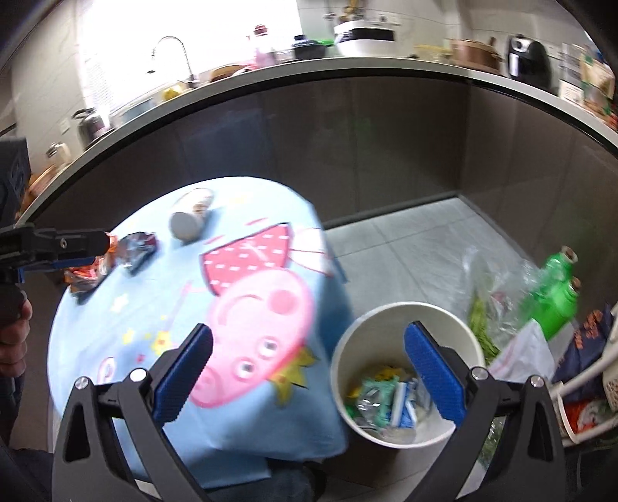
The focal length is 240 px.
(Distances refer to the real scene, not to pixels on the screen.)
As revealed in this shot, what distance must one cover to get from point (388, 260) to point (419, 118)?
673 mm

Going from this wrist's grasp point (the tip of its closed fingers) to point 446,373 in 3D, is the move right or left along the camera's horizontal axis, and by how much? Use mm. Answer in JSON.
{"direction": "right", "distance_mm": 47}

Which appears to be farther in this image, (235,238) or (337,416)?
(235,238)

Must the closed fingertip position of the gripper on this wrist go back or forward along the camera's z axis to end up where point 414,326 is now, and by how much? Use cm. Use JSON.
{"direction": "back", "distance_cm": 3.0}

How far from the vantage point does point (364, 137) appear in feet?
2.902

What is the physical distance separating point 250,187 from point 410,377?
479mm

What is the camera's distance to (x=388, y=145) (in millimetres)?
928

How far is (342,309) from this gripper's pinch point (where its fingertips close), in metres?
0.187

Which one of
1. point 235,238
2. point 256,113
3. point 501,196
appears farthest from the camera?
point 501,196

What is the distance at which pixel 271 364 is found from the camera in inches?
7.08

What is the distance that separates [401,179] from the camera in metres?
1.070

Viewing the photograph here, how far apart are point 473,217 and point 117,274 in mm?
1480

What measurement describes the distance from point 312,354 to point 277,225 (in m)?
0.175

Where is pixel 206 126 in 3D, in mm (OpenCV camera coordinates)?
(-379, -474, 710)

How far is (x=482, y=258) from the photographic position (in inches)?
24.49

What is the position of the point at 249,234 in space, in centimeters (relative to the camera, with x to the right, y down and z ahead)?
(-8.1, -3.0, 30.9)

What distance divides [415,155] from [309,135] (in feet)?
1.732

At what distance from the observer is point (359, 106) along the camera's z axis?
79.0cm

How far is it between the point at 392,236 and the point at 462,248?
0.354m

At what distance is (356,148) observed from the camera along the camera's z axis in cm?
91.3

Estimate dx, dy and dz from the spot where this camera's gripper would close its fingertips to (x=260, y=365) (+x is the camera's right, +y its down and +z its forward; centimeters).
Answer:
(-4.2, 5.3, 5.1)

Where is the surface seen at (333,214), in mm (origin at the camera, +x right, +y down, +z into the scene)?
(111, -206, 1121)

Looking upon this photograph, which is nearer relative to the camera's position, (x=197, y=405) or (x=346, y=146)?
(x=197, y=405)

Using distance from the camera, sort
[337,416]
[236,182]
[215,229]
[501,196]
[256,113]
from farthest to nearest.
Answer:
[501,196] → [256,113] → [236,182] → [215,229] → [337,416]

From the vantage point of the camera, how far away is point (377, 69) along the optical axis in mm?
688

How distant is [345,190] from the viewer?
41.15 inches

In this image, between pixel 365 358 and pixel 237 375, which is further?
pixel 365 358
